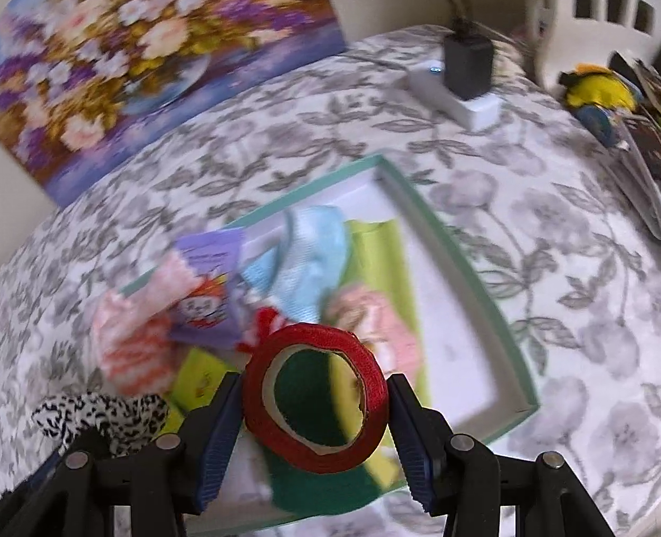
Input: does pixel [365, 196] exceed 10 centimetres in distance from the camera
(yes/no)
Output: yes
Input: does pixel [268, 484] exceed 8 centimetres in distance from the camera
(yes/no)
Output: yes
Input: does pixel [147, 183] exceed 60 centimetres in distance from the camera
(yes/no)
Output: no
Input: does pixel [140, 188] exceed 20 centimetres in distance from the camera
(yes/no)
Output: yes
